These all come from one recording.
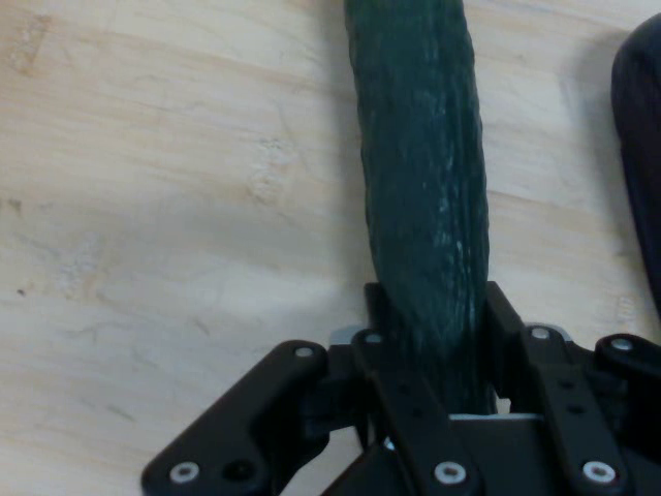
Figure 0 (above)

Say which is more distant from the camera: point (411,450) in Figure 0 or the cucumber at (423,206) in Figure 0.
cucumber at (423,206) in Figure 0
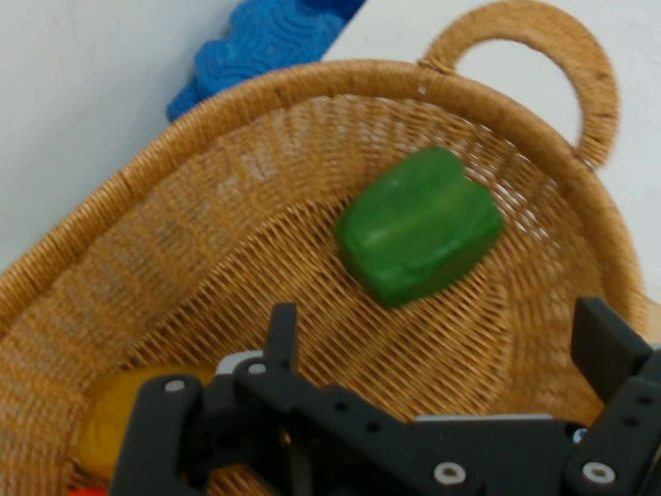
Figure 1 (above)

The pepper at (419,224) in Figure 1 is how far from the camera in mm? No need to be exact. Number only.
299
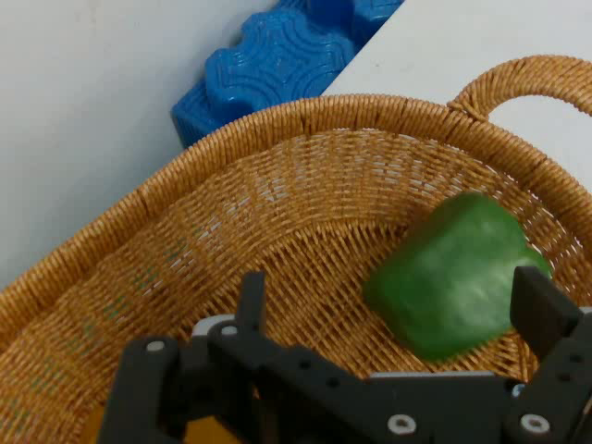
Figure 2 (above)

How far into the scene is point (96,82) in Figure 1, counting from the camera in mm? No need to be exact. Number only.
493
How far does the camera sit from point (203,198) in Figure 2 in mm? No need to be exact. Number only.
306
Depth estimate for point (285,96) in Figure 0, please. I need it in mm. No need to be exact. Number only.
226
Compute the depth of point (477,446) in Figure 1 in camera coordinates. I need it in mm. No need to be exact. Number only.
111
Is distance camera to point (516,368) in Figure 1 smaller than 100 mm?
No
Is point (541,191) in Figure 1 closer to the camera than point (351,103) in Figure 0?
No
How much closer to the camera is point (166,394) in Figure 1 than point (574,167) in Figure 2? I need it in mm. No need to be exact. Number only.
248
